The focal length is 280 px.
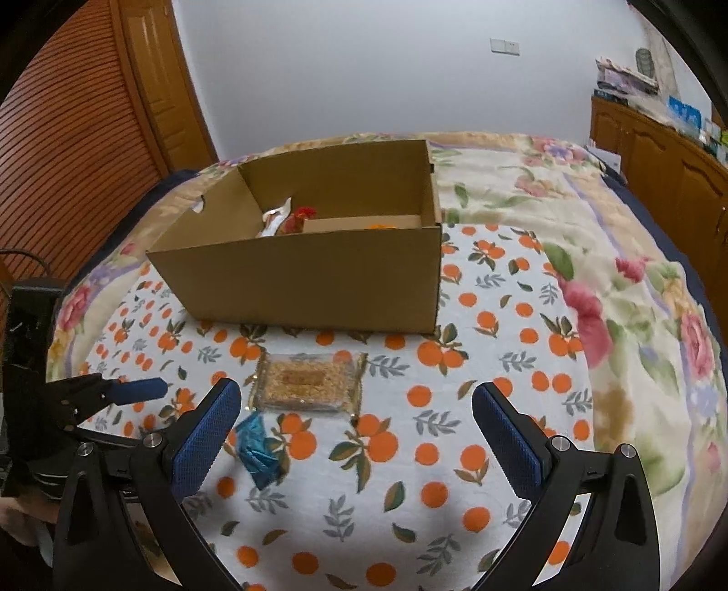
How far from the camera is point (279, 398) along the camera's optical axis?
0.738ft

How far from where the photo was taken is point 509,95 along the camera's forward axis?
1.11 meters

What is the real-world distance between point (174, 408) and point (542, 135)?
2.02 metres

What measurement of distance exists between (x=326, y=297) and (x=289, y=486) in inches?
6.61

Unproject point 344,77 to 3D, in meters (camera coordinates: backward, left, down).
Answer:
(-1.245, 0.068, -1.299)

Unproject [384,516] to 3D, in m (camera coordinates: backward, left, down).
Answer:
(-0.161, -0.021, 0.159)

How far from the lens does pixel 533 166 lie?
584 millimetres

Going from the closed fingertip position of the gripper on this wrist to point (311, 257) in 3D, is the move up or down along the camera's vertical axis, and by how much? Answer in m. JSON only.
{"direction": "up", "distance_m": 0.070}

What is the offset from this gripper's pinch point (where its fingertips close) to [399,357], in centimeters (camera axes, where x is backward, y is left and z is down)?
(-12.8, -3.9, 1.6)

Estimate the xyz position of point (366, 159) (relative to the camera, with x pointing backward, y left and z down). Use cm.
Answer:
(-36.7, -1.5, -20.5)

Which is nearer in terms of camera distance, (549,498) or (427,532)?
(549,498)

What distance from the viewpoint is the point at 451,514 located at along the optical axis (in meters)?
0.15

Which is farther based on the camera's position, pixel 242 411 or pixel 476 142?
pixel 476 142

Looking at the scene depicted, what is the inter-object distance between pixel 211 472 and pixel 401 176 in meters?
0.43

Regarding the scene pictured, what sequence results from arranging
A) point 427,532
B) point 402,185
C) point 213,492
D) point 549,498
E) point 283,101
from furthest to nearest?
point 283,101, point 402,185, point 213,492, point 427,532, point 549,498

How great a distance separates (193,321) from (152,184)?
0.79m

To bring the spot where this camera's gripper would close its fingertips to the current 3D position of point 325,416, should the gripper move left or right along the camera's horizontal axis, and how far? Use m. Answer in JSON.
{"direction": "left", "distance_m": 0.028}

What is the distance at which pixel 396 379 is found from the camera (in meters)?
0.24

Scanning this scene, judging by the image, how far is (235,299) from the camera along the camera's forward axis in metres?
0.28

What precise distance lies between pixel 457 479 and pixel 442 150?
2.643ft

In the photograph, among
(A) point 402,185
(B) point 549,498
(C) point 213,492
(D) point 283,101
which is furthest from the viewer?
(D) point 283,101

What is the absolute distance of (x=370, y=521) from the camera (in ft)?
0.52

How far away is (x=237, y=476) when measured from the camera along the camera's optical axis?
194 millimetres

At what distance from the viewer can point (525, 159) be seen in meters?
0.61

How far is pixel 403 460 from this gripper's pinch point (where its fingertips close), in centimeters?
11.3

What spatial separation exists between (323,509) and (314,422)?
78 millimetres

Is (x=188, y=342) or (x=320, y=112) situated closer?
(x=188, y=342)
